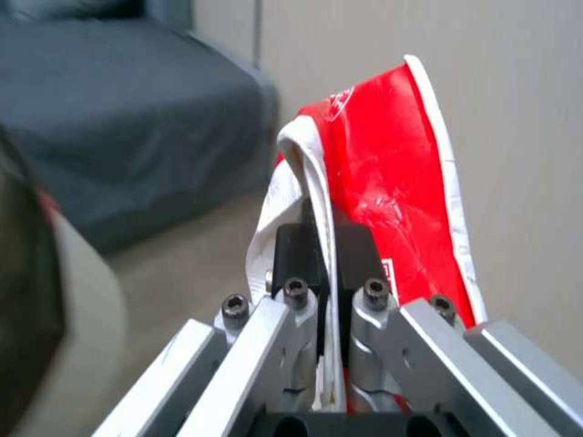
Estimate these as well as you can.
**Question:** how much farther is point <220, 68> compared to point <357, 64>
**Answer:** Roughly 8.0 inches.

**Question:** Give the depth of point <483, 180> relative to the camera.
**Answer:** It's roughly 22.1 inches from the lens.

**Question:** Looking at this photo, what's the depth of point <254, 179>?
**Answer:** It's about 41.4 inches away.

